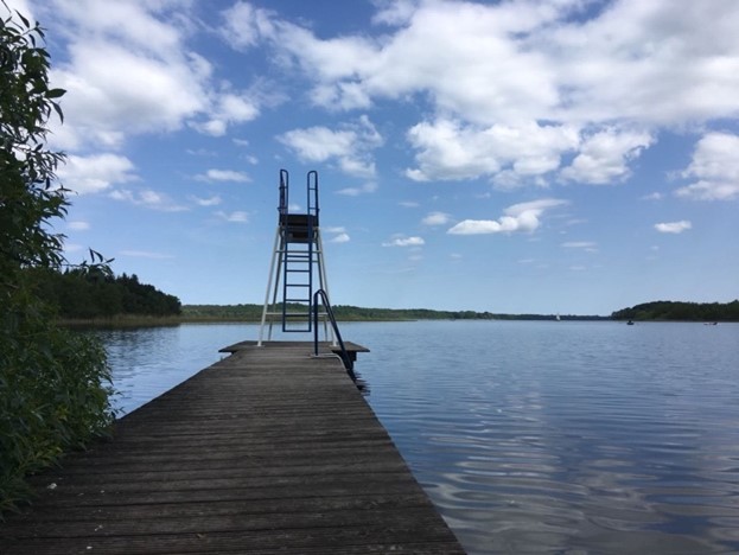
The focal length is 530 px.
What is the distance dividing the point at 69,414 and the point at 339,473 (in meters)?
2.40

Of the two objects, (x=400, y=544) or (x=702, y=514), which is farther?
(x=702, y=514)

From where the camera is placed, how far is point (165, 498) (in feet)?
11.6

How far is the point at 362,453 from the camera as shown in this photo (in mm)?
4602

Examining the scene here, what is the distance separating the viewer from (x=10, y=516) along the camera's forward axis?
3205 millimetres

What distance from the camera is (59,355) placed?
4.45m

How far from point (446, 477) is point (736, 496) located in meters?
3.36

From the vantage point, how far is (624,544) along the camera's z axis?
492 centimetres

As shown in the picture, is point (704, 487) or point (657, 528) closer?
point (657, 528)

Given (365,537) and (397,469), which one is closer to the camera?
(365,537)

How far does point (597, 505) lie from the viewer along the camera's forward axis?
5.92 m

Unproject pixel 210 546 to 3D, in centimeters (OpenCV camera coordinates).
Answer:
(-85, 143, 283)

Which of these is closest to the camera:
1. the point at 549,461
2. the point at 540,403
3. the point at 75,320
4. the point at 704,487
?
the point at 704,487

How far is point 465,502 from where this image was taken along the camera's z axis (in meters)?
5.99

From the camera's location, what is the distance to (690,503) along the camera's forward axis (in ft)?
19.6

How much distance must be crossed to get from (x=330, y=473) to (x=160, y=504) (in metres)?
1.22

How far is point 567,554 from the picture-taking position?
4707 mm

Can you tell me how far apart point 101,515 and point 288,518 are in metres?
1.16

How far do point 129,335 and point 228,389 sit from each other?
4715 centimetres

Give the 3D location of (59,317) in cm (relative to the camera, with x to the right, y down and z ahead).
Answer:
(-276, 35, 472)

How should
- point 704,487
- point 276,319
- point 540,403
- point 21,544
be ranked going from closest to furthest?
1. point 21,544
2. point 704,487
3. point 540,403
4. point 276,319

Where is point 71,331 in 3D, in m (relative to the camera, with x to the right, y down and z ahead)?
(-3.11, 0.56, 5.53)

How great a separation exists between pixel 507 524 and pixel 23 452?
4329 mm
